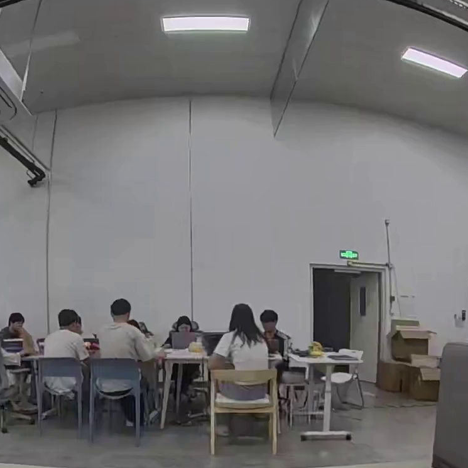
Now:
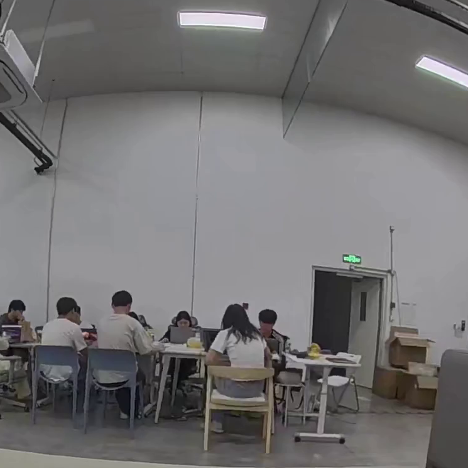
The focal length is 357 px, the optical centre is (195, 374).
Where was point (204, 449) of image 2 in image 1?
[211, 453]
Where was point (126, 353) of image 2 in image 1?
[128, 362]
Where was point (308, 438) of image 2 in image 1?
[314, 436]
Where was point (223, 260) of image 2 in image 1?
[220, 263]
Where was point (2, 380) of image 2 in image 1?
[12, 395]
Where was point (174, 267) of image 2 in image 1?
[173, 273]
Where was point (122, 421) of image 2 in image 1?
[128, 428]
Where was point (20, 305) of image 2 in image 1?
[19, 318]
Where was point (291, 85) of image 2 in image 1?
[278, 84]
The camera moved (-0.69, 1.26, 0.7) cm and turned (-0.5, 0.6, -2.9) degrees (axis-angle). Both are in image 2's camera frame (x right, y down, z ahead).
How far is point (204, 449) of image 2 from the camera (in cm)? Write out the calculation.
In image 1: (211, 453)
Lens distortion: small
With the camera's turn undone = (211, 453) rotated by (0.5, -0.6, 2.9) degrees = (203, 450)
Disparity in x = 203 - 204 = -1 px, too small to triangulate
Depth by eye ~ 293.2 cm
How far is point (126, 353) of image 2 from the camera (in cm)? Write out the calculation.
In image 1: (128, 362)
Lens distortion: small
With the camera's turn undone = (128, 362) rotated by (0.5, -0.6, 2.9) degrees = (125, 355)
Disparity in y = 355 - 353 = 2 px, too small to triangulate
Depth by eye ~ 305.8 cm
